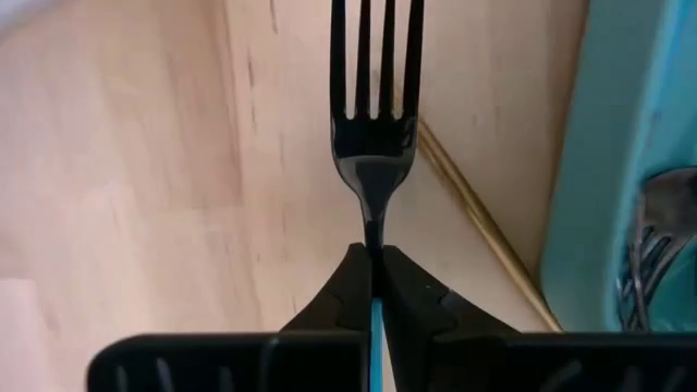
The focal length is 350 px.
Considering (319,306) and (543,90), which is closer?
(319,306)

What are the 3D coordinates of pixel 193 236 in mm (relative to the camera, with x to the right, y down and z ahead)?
(-55, 14, 128)

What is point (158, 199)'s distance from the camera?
0.127 meters

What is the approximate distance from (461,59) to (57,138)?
0.143 m

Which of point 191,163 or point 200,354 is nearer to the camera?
point 200,354

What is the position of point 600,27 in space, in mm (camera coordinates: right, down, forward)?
(77, -52, 106)

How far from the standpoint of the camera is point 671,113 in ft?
0.364

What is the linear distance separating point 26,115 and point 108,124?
3.0 centimetres

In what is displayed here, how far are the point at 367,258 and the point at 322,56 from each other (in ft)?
0.223

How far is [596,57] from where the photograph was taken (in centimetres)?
10.7

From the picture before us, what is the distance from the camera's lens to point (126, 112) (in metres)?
0.123

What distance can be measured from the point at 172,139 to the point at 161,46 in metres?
0.031

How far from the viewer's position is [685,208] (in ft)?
0.369

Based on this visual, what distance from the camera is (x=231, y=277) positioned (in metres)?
0.130

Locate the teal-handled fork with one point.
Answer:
[376,120]

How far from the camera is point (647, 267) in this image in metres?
0.117

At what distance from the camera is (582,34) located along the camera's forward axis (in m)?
0.112

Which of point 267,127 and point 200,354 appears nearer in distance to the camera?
point 200,354
